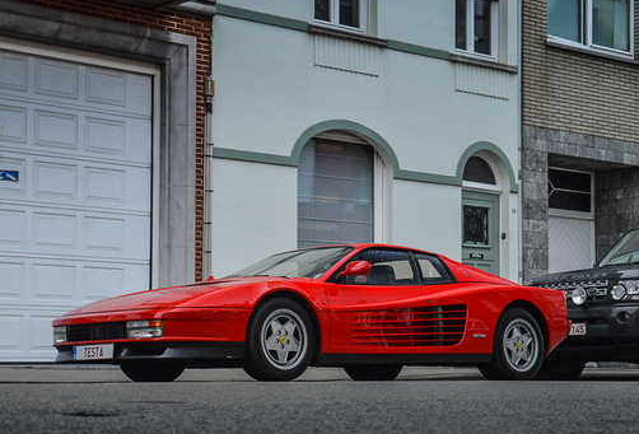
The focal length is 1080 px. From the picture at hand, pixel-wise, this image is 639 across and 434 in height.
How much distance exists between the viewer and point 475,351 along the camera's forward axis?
956 centimetres

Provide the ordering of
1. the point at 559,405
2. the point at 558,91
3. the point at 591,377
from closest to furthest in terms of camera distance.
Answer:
the point at 559,405 → the point at 591,377 → the point at 558,91

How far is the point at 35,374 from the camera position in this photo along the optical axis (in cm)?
1026

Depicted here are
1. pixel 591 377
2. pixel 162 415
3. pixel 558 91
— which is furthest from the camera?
pixel 558 91

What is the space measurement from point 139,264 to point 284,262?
4.11 m

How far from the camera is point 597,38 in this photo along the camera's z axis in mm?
18874

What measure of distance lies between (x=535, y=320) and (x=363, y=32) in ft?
22.7

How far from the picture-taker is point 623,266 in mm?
11166

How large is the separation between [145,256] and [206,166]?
1.40 metres

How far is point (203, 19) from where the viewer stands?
1409 cm

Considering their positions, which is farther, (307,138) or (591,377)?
(307,138)

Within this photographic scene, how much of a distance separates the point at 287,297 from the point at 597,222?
1232 centimetres

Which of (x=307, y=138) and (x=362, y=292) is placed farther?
(x=307, y=138)

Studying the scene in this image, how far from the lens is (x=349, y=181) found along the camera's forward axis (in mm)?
15850

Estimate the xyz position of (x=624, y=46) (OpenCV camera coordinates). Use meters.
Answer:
(5.38, -3.01, 19.26)

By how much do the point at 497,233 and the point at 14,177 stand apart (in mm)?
8094

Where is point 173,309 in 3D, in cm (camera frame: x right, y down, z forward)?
(-110, 70, 814)

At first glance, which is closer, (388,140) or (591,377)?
(591,377)

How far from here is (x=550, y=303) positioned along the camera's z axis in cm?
1020

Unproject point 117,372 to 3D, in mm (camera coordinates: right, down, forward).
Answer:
(-2171, 1671, 11586)

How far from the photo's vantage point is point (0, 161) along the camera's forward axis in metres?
12.4

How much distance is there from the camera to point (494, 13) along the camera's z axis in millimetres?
17644

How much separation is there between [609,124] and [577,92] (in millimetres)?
926
